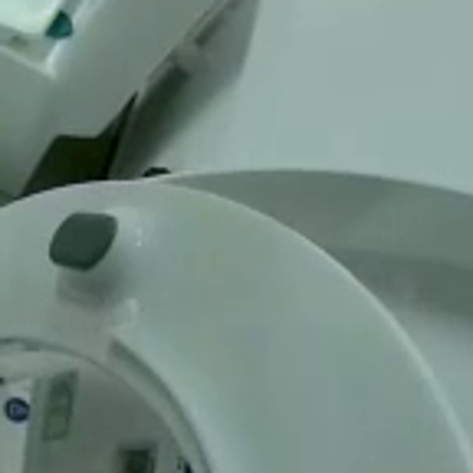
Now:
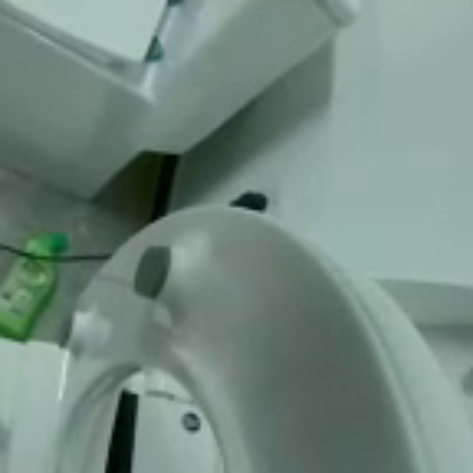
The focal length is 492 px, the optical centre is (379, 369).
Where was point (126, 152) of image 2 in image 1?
[45, 139]
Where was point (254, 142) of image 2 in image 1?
[177, 117]
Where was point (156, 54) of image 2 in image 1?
[63, 30]
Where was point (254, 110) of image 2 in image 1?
[178, 84]
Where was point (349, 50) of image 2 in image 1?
[269, 13]
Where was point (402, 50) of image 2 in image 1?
[315, 2]
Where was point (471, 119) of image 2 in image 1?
[367, 47]
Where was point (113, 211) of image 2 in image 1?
hidden
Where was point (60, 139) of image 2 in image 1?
out of view
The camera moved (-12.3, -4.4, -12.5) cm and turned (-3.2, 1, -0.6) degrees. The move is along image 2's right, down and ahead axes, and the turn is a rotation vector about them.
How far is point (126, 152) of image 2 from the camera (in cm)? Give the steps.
In image 1: (45, 139)
Lens distortion: too large to triangulate
Depth: about 80.0 cm
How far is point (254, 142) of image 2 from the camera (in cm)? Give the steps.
In image 1: (177, 117)
Lens distortion: too large to triangulate
Depth: about 85.4 cm
